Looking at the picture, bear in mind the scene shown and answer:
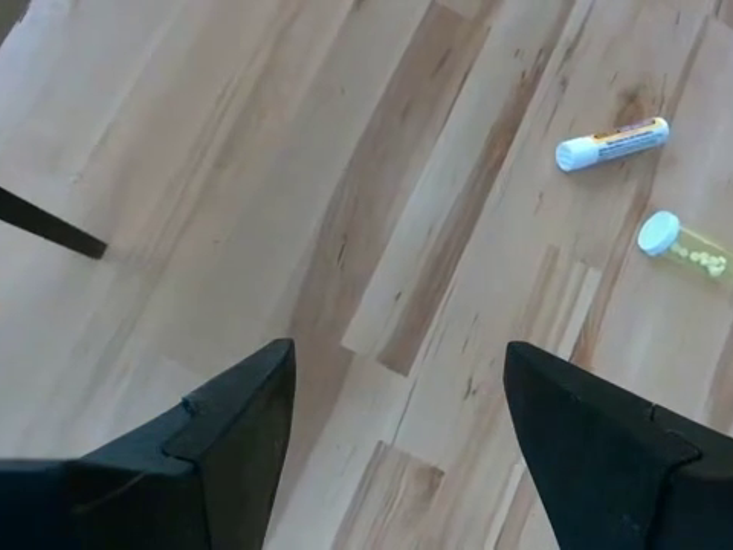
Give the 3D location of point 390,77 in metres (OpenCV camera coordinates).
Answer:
(0.015, -0.125, 0.314)

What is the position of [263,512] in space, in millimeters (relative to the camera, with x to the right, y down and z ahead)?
(-18, 40, 83)

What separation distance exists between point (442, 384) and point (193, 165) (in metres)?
0.196

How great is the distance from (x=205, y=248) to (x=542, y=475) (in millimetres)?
241

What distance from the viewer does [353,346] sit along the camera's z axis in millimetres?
291

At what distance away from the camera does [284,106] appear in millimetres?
304

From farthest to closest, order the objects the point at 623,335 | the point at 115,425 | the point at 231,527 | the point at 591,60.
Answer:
1. the point at 591,60
2. the point at 623,335
3. the point at 115,425
4. the point at 231,527

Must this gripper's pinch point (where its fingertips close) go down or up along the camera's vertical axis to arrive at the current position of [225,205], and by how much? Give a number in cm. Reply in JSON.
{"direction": "up", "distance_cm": 6.1}

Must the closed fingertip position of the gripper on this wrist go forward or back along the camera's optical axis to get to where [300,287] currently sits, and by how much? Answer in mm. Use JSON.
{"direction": "forward", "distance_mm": 182}

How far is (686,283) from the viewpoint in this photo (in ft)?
1.052

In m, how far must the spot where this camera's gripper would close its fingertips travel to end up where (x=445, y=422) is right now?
0.198

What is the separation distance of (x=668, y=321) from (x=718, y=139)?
0.133m

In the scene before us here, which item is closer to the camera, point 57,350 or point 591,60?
point 57,350

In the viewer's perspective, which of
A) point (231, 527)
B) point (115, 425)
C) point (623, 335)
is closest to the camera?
point (231, 527)

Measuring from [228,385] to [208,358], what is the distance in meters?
0.213

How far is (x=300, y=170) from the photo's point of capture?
0.300 m

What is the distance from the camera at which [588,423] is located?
7.4cm

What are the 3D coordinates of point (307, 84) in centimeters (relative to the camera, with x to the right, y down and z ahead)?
(-3.7, -11.8, 30.7)

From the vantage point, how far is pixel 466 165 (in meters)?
0.313

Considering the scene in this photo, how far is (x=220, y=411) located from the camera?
71 millimetres

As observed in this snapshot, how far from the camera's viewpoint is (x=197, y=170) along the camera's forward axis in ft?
0.960

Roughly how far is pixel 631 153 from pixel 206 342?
0.972 feet

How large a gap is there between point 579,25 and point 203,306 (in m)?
0.308

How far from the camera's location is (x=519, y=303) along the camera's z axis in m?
0.306

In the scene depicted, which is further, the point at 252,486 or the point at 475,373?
the point at 475,373

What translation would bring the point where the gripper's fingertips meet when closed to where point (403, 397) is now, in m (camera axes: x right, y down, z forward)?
(0.012, 0.052, 0.181)

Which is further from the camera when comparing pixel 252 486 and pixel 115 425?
pixel 115 425
